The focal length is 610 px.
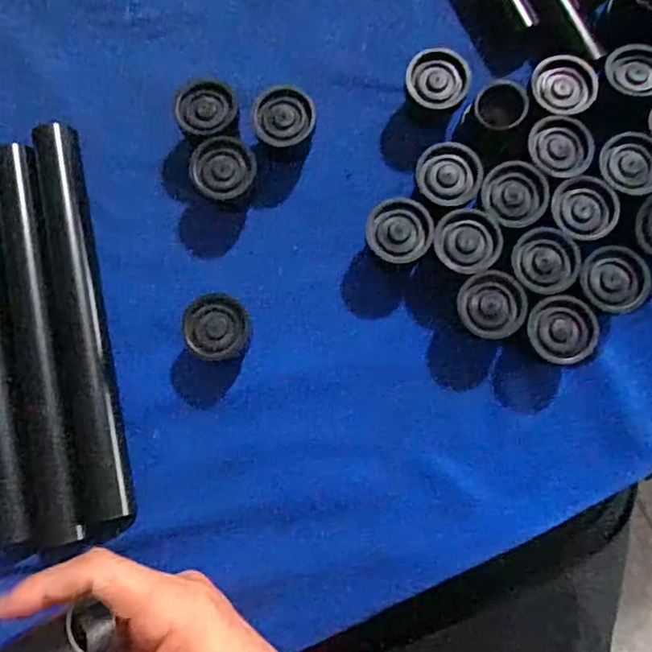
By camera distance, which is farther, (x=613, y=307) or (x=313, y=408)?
(x=313, y=408)

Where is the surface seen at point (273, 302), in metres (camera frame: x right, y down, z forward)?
(-0.030, -0.014, 0.350)

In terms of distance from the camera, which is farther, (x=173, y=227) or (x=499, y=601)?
(x=499, y=601)

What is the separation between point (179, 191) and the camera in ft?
1.176

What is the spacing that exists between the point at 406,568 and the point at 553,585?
147 millimetres

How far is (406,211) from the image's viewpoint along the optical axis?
0.324 m

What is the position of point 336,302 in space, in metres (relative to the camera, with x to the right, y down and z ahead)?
(0.006, -0.014, 0.350)

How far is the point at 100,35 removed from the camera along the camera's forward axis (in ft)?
1.234

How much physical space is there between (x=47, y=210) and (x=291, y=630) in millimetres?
265

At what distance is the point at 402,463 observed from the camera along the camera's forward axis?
0.337m

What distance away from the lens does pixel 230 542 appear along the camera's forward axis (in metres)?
0.325

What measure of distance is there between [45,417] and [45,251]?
92 mm

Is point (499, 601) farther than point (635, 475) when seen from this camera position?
Yes

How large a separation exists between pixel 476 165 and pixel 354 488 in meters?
0.188

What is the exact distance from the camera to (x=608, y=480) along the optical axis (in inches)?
12.84

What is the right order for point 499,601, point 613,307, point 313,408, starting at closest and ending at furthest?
point 613,307 < point 313,408 < point 499,601

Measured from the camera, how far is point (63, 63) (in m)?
0.377

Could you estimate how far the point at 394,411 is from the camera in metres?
0.343

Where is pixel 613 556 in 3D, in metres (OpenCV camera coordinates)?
(0.198, 0.159, 0.418)

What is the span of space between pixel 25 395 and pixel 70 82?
0.639 ft

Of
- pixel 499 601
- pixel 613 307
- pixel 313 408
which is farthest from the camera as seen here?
pixel 499 601

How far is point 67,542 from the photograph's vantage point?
0.314 m

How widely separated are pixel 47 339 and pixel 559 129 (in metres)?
0.299
